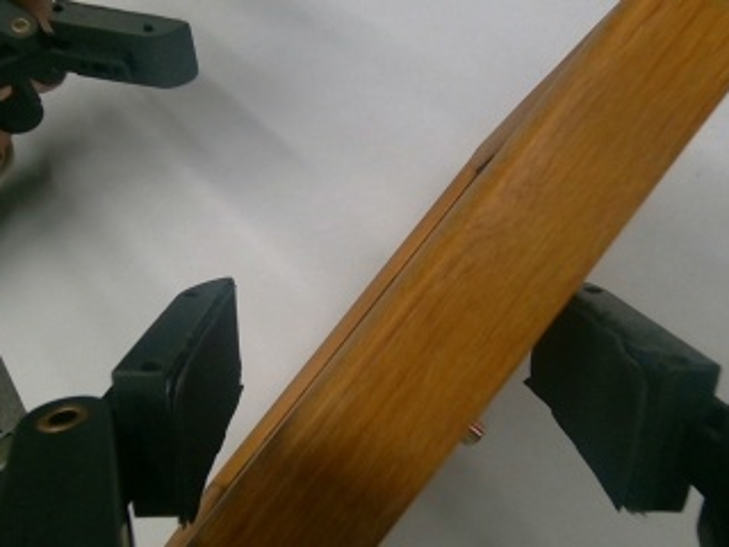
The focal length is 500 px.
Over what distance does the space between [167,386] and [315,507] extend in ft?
0.089

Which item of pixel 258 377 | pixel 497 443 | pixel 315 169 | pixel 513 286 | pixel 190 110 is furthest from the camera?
pixel 190 110

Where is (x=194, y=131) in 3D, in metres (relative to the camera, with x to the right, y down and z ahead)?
(-0.090, -0.075, 0.257)

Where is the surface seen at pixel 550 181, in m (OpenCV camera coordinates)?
(0.025, -0.013, 0.068)

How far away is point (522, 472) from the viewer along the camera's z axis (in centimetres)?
16.6

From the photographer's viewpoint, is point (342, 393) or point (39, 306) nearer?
point (342, 393)

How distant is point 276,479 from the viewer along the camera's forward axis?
7.0 cm

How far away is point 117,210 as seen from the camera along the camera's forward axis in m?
0.254

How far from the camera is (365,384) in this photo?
2.75 inches

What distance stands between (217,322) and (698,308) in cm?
15.9

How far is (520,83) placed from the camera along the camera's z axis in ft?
0.696

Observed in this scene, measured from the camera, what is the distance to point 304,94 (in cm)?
24.4

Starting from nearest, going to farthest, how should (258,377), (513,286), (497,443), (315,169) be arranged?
(513,286)
(497,443)
(258,377)
(315,169)

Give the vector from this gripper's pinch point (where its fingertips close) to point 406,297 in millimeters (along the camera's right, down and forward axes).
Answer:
(2, -3, -43)

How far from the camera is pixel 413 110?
0.732ft

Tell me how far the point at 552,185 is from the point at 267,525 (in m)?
0.062

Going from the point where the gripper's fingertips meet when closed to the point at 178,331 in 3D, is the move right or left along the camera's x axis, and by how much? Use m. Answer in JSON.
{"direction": "left", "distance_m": 0.033}

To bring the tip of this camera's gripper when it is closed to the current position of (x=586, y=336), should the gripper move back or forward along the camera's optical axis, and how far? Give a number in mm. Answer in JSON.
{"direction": "back", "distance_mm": 31}

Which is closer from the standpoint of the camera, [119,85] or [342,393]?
[342,393]

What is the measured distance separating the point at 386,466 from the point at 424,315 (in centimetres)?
2.2

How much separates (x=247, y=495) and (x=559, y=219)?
0.058m

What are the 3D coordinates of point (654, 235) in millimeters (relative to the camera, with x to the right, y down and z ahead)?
(102, -13, 178)

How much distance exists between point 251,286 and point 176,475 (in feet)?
0.508

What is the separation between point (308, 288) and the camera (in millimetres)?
210

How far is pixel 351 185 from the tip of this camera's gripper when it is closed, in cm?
11.7

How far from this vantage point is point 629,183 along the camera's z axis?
6.9 centimetres

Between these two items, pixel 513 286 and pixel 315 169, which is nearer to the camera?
pixel 513 286
